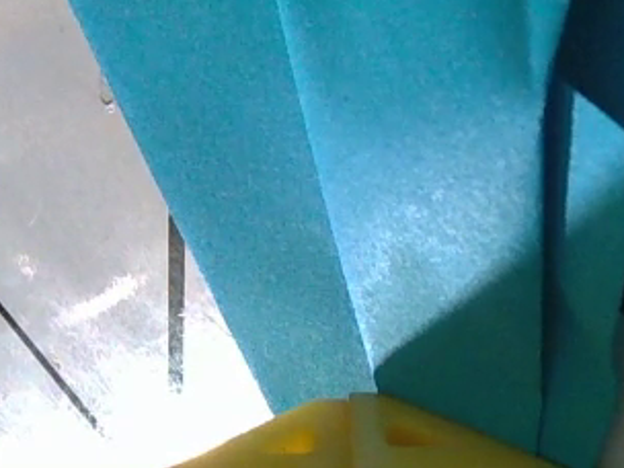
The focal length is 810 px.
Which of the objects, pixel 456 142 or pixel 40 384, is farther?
pixel 40 384

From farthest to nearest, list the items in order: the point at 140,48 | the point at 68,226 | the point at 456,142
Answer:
the point at 68,226
the point at 140,48
the point at 456,142

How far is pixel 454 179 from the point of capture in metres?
0.069

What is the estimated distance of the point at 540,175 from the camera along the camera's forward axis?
63mm

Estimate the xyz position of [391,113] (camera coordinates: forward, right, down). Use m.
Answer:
(0.071, 0.007, -0.011)

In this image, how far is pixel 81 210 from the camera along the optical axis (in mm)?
141

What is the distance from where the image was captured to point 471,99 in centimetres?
6.4

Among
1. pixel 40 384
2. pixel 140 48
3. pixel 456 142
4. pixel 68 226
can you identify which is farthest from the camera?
pixel 40 384

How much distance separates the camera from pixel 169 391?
14.0 centimetres

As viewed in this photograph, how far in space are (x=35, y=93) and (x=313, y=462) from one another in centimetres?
8.9

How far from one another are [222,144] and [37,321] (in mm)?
102

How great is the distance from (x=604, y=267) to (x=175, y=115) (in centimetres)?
5.6

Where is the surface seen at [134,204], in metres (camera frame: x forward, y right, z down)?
(0.125, -0.027, -0.005)

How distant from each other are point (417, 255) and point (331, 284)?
0.016 metres

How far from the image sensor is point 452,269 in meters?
0.074

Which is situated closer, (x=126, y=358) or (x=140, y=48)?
(x=140, y=48)

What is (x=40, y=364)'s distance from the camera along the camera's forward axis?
0.621 feet

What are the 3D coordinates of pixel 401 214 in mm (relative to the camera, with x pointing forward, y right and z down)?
(76, 8, -2)

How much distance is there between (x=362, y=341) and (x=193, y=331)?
4.3 cm

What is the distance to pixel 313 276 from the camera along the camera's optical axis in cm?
9.2

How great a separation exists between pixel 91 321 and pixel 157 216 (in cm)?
4.4

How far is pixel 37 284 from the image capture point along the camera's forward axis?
6.76 inches
